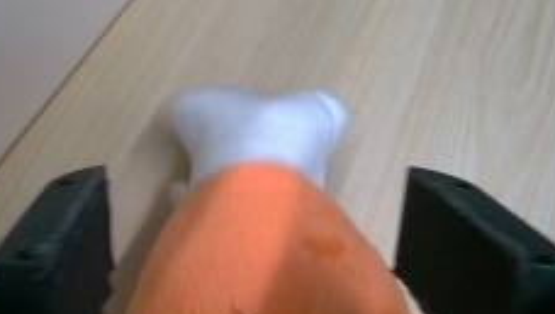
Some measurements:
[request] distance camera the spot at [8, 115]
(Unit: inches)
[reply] 6.0 inches.
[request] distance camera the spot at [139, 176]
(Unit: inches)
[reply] 6.6 inches.
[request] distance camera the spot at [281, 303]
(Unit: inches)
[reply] 4.4 inches.
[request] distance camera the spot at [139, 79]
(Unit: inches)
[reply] 7.1 inches.
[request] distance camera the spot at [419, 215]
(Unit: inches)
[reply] 4.0 inches.
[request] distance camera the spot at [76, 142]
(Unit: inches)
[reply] 6.5 inches.
